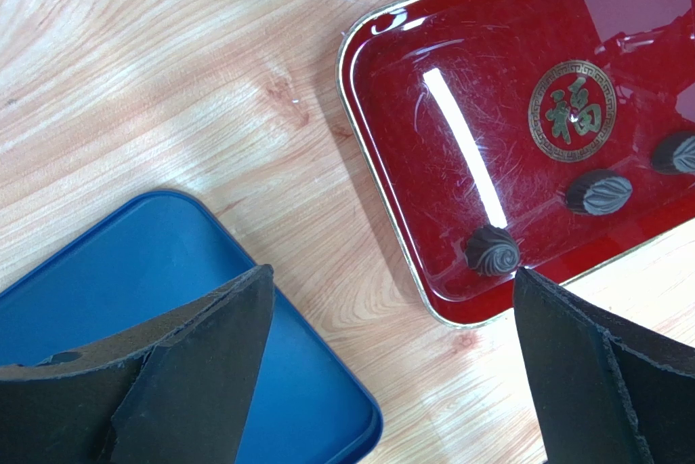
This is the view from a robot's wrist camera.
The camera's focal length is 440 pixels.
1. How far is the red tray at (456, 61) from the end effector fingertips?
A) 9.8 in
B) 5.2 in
B) 5.2 in
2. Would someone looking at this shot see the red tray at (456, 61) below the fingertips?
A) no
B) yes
A) no
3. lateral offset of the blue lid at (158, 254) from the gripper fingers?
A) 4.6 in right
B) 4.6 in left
B) 4.6 in left
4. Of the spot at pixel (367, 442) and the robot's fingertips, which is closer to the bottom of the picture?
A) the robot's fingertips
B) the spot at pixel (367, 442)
B) the spot at pixel (367, 442)
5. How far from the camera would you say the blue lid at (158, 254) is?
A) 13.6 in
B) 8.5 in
B) 8.5 in
